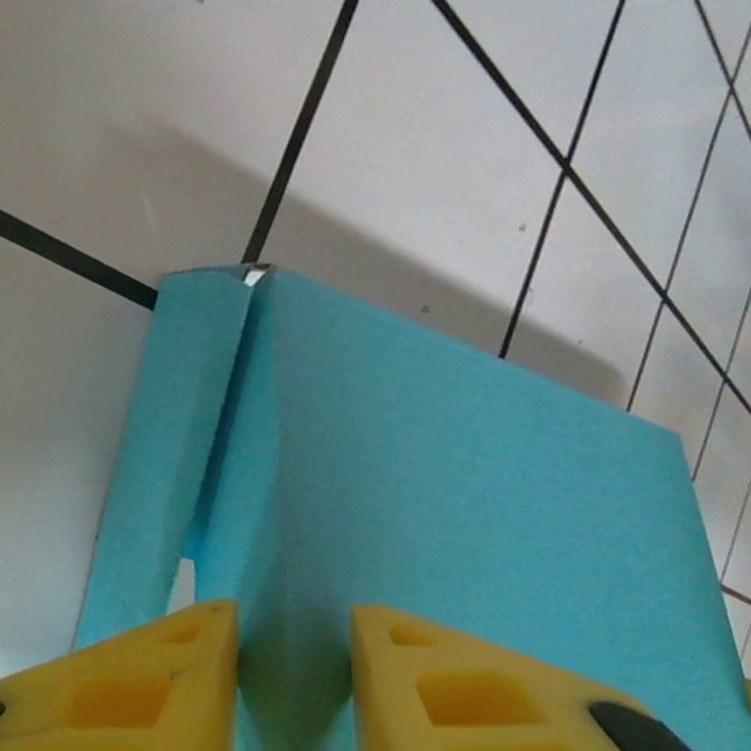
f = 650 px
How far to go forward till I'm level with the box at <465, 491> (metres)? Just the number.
0.046
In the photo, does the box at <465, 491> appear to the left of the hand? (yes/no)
no
